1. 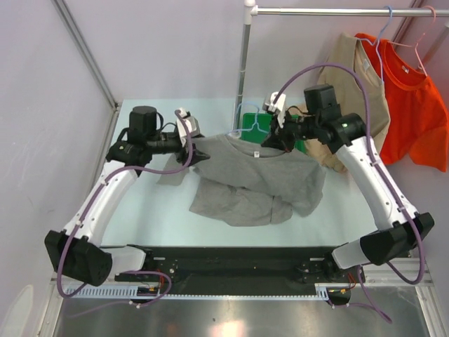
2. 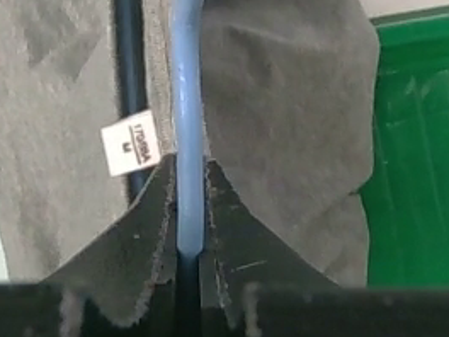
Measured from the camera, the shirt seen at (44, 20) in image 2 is 38.0 cm away.
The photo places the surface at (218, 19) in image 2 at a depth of 34.8 cm.
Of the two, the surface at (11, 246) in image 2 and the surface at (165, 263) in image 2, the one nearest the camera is the surface at (165, 263) in image 2.
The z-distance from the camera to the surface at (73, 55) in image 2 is 37.5 cm.
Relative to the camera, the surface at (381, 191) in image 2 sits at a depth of 40.4 cm.
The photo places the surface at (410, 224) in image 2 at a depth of 40.4 cm.
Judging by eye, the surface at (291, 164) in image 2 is 36.0 cm from the camera.
